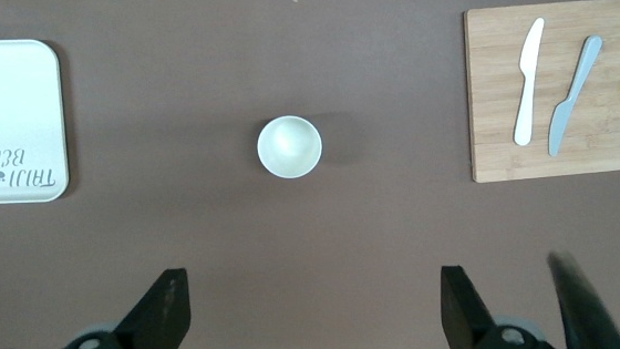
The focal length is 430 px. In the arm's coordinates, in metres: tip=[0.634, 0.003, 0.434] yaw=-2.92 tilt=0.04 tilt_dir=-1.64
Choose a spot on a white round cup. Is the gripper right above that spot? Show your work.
White round cup: at (289, 145)
Where the gripper would land: (328, 134)
Gap right in the image ≈ -0.054 m
Gap up in the image ≈ -0.015 m
Image right, in the arm's axes = (cos(yaw), sin(yaw)) = (cos(-2.92), sin(-2.92)) = (-0.976, -0.220)
Image up, in the arm's axes = (-sin(yaw), cos(yaw)) = (0.220, -0.976)
Move = gap right × image right + gap up × image up = -0.054 × (-0.976, -0.220) + (-0.015) × (0.220, -0.976) = (0.049, 0.027) m
Goal = tip + move = (0.634, 0.003) + (0.049, 0.027) = (0.683, 0.030) m
Length of the move = √(0.049² + 0.027²) = 0.056 m
Lined up (within 0.02 m)? 0.056 ≥ 0.02, so no
